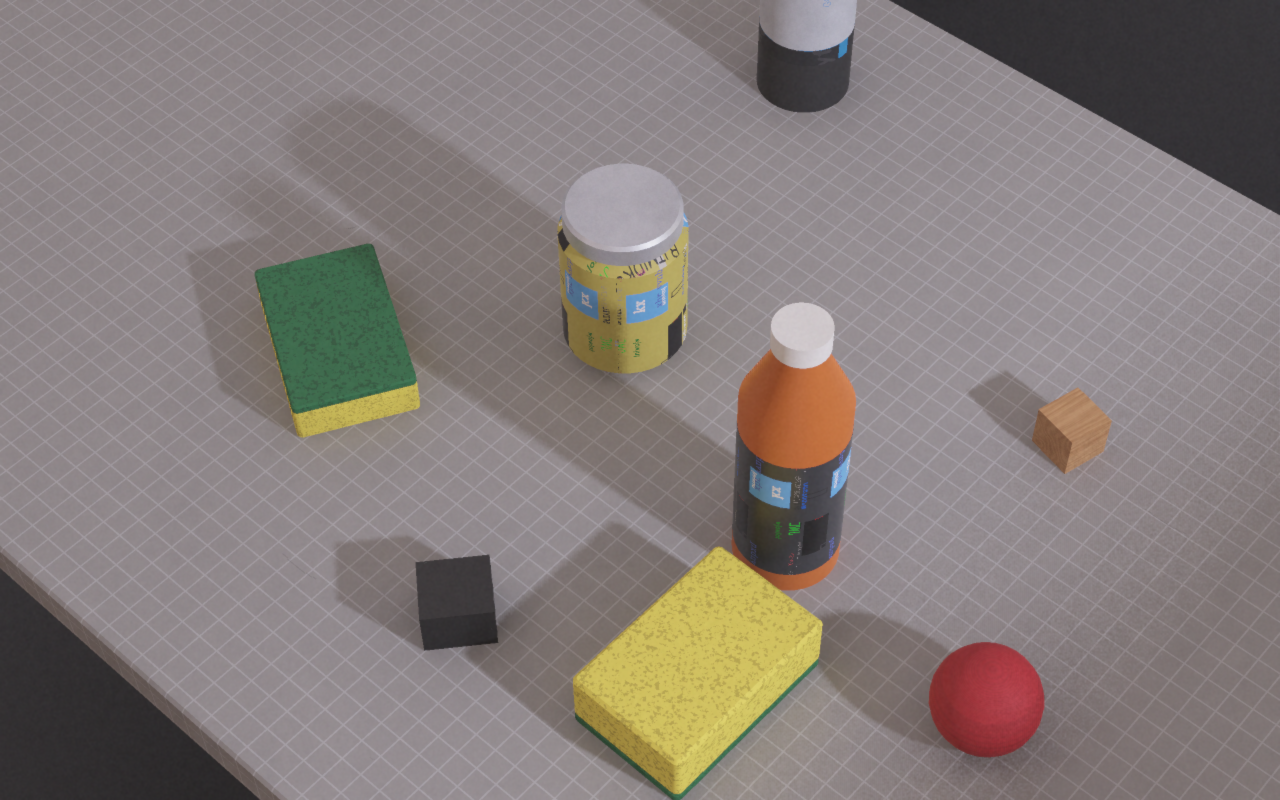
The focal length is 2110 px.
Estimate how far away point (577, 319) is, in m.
1.190
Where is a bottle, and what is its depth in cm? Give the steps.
Position in the image: (793, 453)
Edge pixels: (736, 442), (850, 450)
Apparent span = sqrt((850 - 736)^2 + (450 - 442)^2) = 114 px
Actual span: about 5.7 cm
Depth = focal length * actual span / apparent span = 2110 * 5.7 / 114 = 105.5 cm
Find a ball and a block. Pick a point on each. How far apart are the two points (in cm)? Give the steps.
Ball: at (986, 699), depth: about 102.1 cm
Block: at (456, 602), depth: about 108.6 cm
Difference in the image plane: about 26.5 cm
Depth difference = 108.6 - 102.1 = 6.5 cm
Distance = sqrt(difference in the image plane^2 + depth difference^2) = sqrt(26.5^2 + 6.5^2) = 27.3 cm
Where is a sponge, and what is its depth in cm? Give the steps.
Position in the image: (697, 672)
Edge pixels: (614, 751), (778, 589)
Apparent span = sqrt((778 - 614)^2 + (751 - 589)^2) = 231 px
Actual span: about 11.7 cm
Depth = focal length * actual span / apparent span = 2110 * 11.7 / 231 = 106.9 cm
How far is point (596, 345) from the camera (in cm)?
119.6
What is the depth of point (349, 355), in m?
1.191
